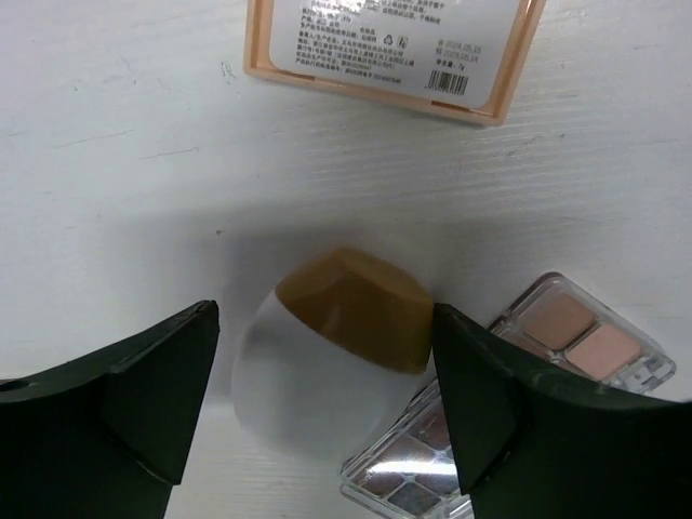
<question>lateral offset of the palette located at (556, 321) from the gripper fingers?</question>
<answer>right 3.1 in</answer>
